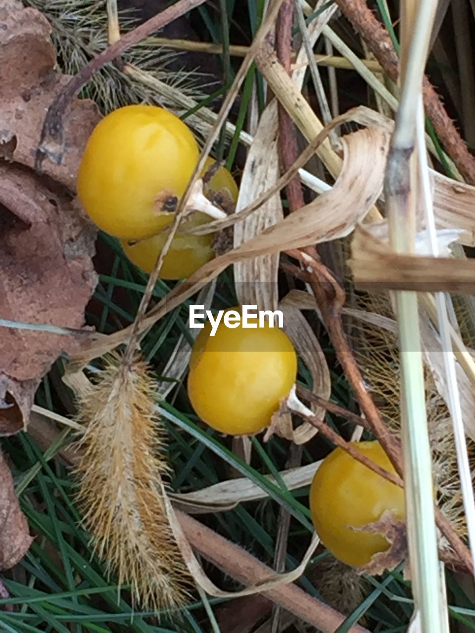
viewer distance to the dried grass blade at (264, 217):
14.5 cm.
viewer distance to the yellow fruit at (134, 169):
13.0 cm.
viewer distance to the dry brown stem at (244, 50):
17.5 cm.
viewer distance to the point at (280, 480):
17.6 cm.
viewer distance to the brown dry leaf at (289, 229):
13.0 cm.
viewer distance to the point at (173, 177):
13.3 cm.
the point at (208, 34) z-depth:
18.8 cm.
